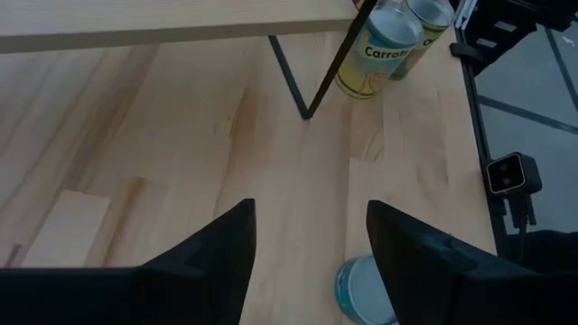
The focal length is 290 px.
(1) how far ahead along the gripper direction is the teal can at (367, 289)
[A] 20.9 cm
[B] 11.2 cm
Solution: [B] 11.2 cm
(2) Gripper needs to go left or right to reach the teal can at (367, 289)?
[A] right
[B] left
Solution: [A] right
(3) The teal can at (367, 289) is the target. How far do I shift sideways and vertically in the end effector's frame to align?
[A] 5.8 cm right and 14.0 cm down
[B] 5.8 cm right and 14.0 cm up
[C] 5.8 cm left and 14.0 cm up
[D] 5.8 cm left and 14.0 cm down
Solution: [A] 5.8 cm right and 14.0 cm down
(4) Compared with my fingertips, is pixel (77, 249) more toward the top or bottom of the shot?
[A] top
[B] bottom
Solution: [B] bottom
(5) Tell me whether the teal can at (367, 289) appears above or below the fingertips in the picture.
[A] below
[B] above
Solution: [A] below
